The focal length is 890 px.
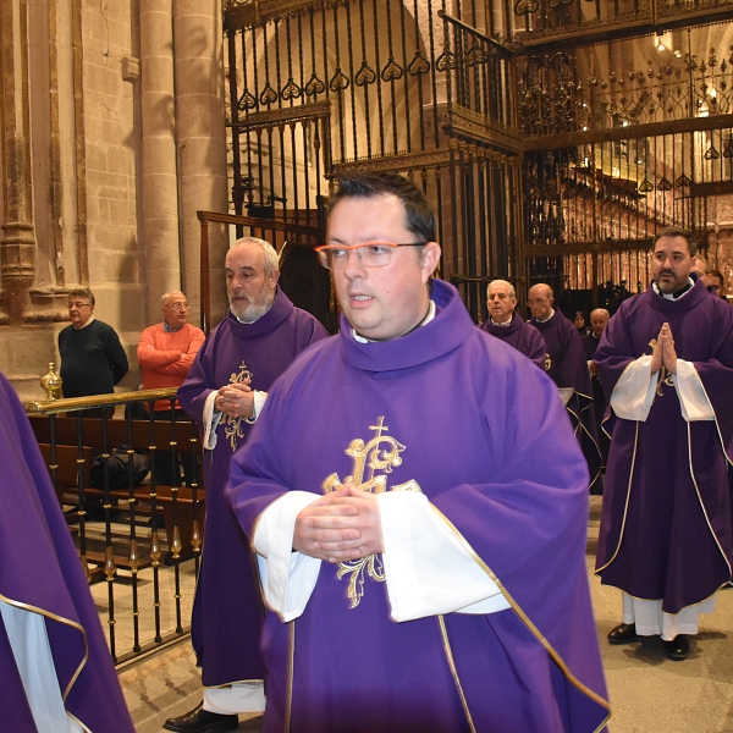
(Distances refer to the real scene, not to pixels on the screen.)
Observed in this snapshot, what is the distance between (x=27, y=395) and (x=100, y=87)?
3.30 m

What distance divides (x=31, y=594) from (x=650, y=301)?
3711 millimetres

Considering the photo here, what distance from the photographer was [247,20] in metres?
9.85

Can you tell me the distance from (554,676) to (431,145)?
35.1 ft

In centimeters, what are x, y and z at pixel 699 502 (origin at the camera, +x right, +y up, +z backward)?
(172, -70, -459)

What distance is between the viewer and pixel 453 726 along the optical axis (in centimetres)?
195

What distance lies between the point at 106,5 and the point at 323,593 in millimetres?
8844

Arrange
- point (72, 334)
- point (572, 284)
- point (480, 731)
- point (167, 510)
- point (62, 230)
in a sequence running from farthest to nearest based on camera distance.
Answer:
point (572, 284), point (62, 230), point (72, 334), point (167, 510), point (480, 731)

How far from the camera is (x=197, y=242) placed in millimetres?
9688

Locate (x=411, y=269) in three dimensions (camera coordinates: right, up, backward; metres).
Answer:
(0.11, 0.23, -2.14)

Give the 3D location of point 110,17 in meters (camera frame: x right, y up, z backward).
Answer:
(-2.70, 3.68, -9.36)

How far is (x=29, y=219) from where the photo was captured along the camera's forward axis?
28.6 ft

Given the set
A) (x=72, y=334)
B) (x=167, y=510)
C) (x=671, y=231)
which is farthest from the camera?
(x=72, y=334)

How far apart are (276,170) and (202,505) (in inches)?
302

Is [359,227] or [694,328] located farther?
[694,328]

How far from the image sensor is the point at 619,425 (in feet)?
15.7

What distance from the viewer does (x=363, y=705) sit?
1.98m

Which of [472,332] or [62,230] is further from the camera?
[62,230]

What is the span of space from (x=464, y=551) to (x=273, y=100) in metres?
8.69

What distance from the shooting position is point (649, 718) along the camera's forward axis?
370 centimetres

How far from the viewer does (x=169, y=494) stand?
6.18 metres

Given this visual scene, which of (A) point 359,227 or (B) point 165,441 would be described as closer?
(A) point 359,227

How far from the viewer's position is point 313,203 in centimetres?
1382
